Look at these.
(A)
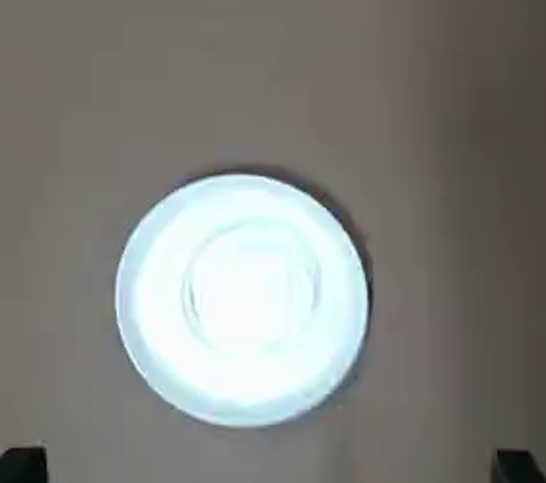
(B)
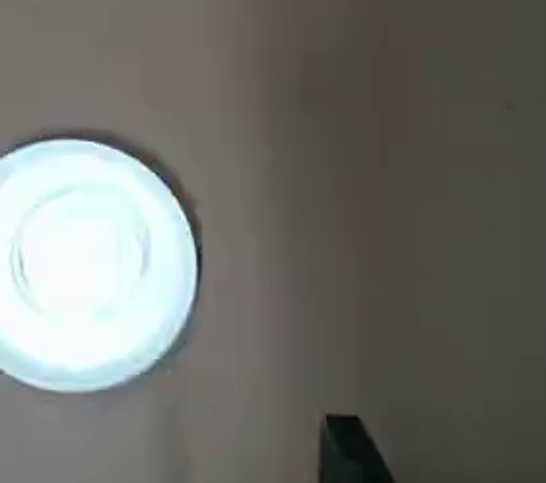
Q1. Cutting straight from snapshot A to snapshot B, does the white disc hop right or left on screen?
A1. left

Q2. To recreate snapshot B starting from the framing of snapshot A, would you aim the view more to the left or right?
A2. right

